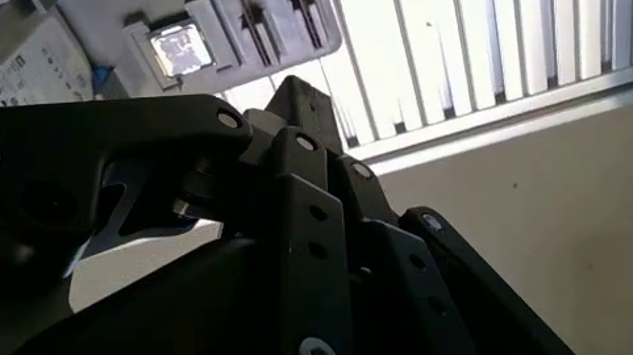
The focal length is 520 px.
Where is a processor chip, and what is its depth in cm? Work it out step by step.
Pixel: (180, 50)
Opposite edges: (170, 26), (191, 73)
Size in pixels = √((191 − 170)² + (73 − 26)²) = 51 px
Physical size ≈ 3.5 cm
Depth = focal length × physical size ÷ size in pixels = 520 × 3.5 ÷ 51 = 35.7 cm
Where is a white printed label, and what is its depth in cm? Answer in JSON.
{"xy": [49, 70], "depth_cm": 31.4}
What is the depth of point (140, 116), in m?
0.099
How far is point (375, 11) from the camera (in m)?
0.361
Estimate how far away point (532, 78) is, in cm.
39.3
